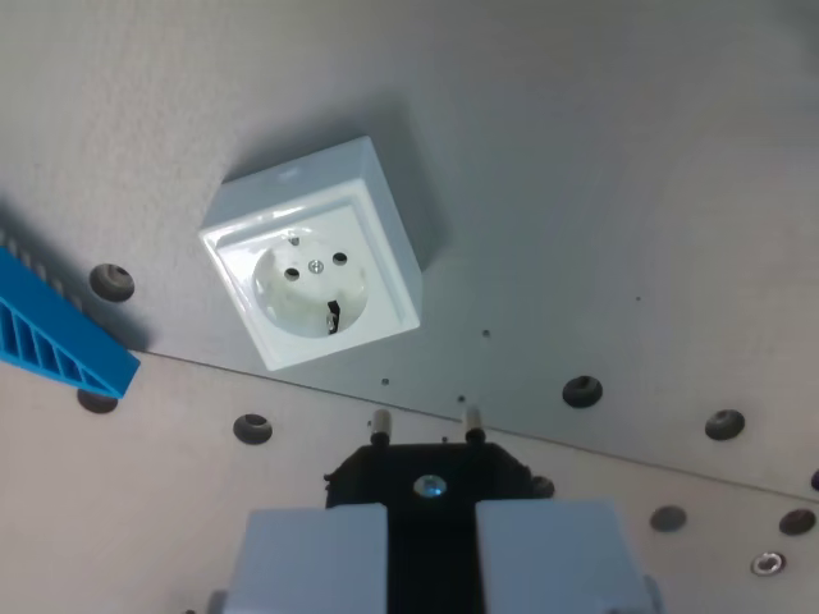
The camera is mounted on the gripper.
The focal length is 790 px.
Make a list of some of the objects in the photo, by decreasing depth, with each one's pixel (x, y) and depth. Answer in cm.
metal screw: [771, 563], 40.7 cm
blue plastic part: [41, 333], 29.8 cm
white power socket: [314, 255], 28.3 cm

